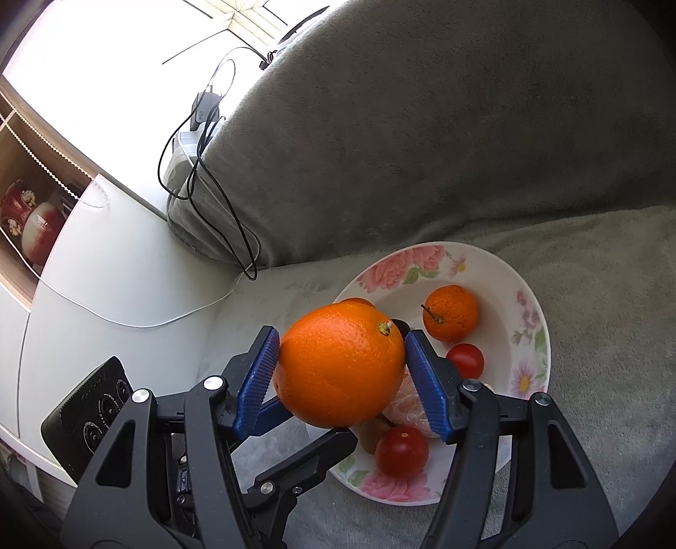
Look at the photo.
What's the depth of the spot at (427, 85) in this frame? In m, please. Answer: roughly 0.12m
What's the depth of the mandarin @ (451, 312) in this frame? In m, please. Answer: roughly 0.14m
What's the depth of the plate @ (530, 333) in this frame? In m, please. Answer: roughly 0.11m
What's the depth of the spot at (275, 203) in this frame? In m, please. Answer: roughly 0.28m
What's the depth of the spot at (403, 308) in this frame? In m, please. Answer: roughly 0.20m
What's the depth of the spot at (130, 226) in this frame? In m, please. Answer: roughly 0.38m
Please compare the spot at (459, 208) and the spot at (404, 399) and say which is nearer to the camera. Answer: the spot at (404, 399)
